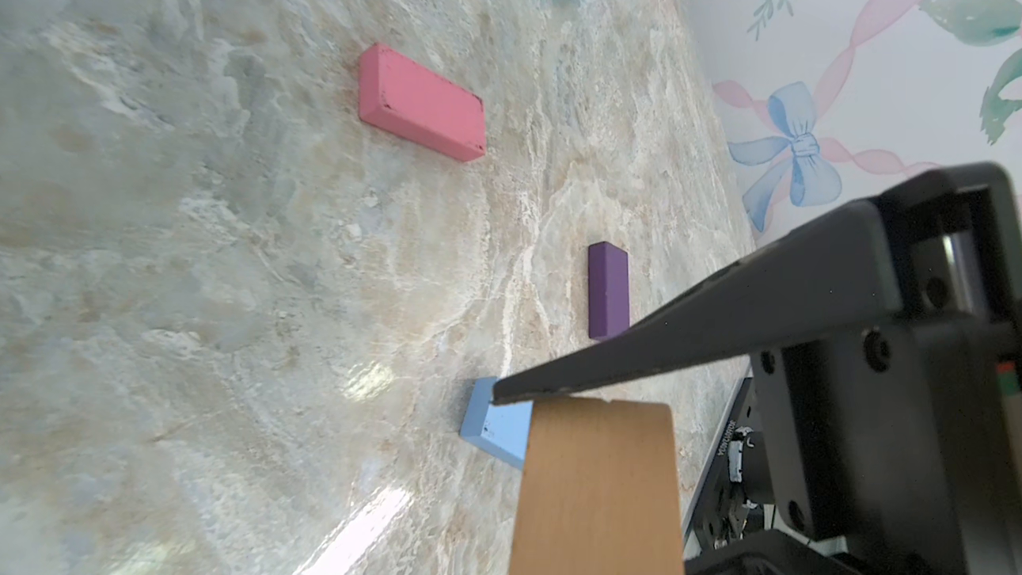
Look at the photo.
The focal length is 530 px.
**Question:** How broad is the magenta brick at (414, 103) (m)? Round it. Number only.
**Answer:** 0.03

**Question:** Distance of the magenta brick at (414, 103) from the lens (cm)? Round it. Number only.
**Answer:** 23

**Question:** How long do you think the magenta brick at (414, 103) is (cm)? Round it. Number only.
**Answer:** 6

